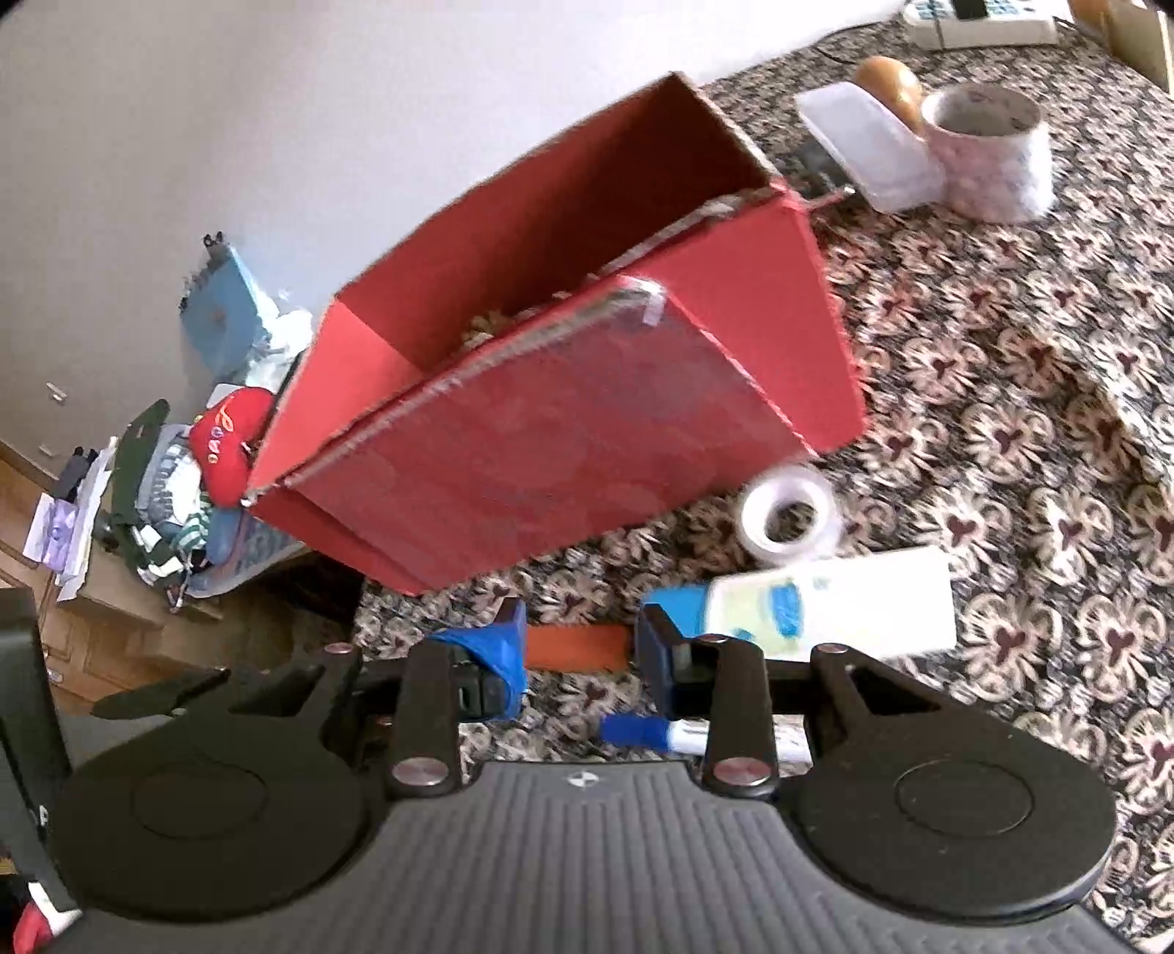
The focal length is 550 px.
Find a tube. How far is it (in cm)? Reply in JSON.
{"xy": [827, 599], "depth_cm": 17.6}
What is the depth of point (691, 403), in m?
0.199
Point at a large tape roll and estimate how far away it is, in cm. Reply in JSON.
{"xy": [987, 145], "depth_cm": 18.3}
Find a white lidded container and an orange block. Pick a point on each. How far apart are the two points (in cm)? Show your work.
White lidded container: at (870, 145), depth ≈ 25.2 cm
Orange block: at (577, 646), depth ≈ 23.7 cm
Offset in the image plane ≈ 32.7 cm
Depth offset = 25.2 - 23.7 = 1.5 cm
Straight-line distance = √(offset in the image plane² + depth offset²) = √(32.7² + 1.5²) = 32.7 cm
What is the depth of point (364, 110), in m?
0.544
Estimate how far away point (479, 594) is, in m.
0.301
